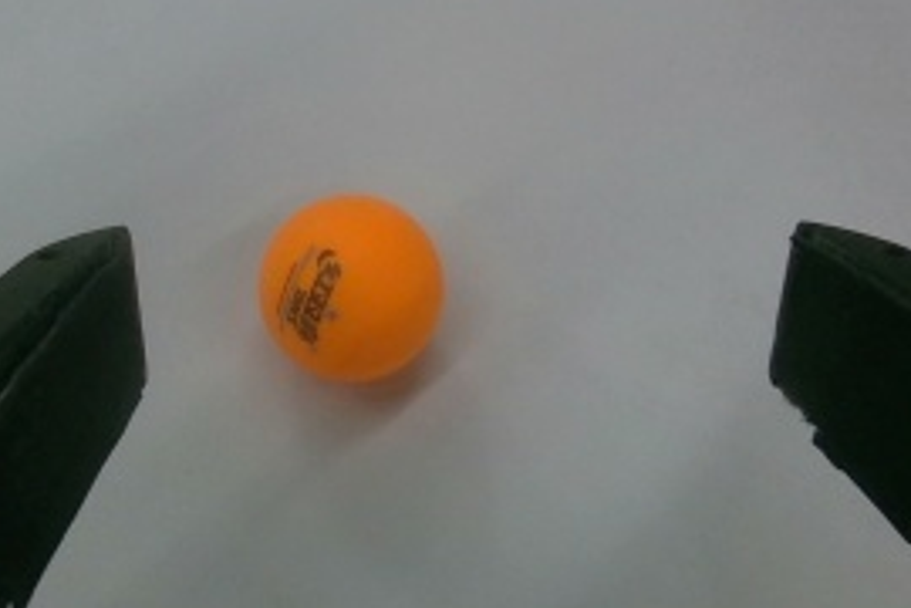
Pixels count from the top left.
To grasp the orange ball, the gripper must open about 4 cm.
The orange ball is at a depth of 14 cm.
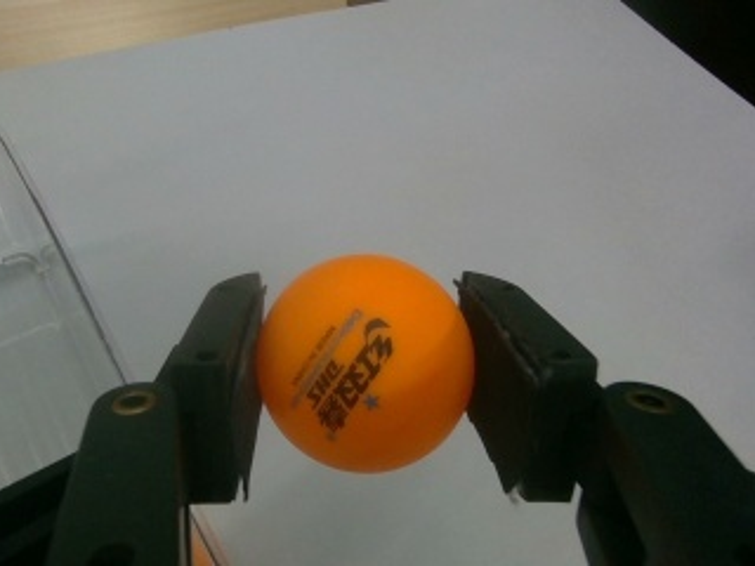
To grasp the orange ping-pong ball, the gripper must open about 4 cm.
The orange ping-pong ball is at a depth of 8 cm.
